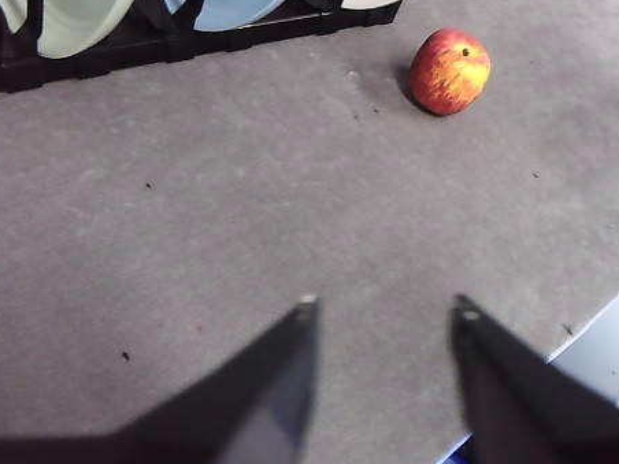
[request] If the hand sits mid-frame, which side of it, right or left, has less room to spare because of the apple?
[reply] right
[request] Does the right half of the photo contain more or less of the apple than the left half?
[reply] more
